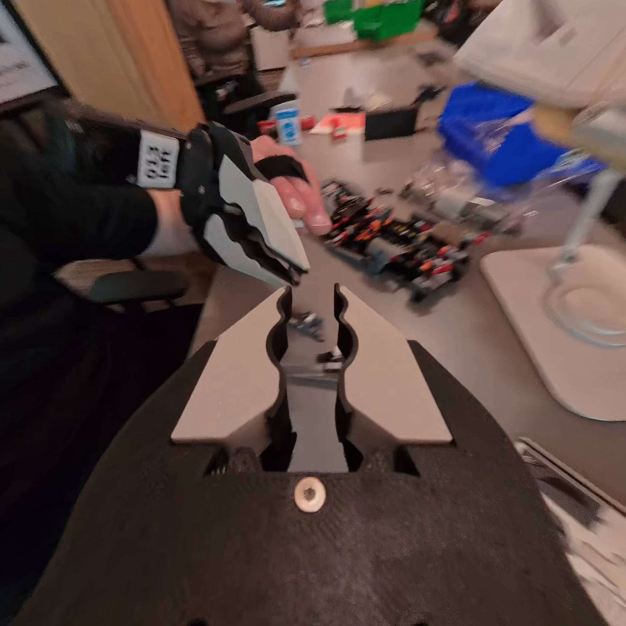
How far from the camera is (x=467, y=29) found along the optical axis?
120.20 inches

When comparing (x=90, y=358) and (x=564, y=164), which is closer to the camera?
(x=90, y=358)

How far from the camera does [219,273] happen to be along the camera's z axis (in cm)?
40.5

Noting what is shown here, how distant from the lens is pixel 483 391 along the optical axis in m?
0.261

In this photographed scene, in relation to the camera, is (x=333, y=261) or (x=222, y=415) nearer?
(x=222, y=415)

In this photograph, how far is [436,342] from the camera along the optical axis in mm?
298

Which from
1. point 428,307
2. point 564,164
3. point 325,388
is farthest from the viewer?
point 564,164

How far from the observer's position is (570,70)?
0.231m

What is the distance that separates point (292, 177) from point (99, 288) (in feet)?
2.100

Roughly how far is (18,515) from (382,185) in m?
0.656

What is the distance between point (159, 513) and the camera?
4.7cm

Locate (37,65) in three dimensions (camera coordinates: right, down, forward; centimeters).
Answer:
(-55.7, -50.1, 53.1)

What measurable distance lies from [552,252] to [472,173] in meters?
0.193

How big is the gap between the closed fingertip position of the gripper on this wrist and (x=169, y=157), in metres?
0.169

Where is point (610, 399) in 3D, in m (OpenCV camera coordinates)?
(0.274, 0.079, 0.242)

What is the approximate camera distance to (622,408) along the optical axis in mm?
237

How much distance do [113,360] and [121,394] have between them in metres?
0.050

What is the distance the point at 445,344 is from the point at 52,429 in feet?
1.394

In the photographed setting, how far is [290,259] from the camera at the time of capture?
15.5 centimetres

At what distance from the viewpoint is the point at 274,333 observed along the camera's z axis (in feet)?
0.321

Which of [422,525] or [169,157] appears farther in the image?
[169,157]

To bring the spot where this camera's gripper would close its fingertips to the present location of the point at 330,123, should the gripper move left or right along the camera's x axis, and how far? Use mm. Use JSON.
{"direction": "right", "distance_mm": 50}

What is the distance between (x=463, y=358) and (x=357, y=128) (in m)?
0.684

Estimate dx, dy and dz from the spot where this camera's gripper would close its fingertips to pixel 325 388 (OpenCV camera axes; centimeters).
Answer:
(1.3, 9.5, 12.6)

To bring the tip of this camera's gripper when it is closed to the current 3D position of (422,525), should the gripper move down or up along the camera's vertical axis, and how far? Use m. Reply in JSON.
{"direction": "down", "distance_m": 0.052}

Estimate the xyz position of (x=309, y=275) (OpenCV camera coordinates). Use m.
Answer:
(-0.005, -0.055, 0.383)

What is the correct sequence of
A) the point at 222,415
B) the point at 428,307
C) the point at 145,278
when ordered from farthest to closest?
the point at 145,278 → the point at 428,307 → the point at 222,415
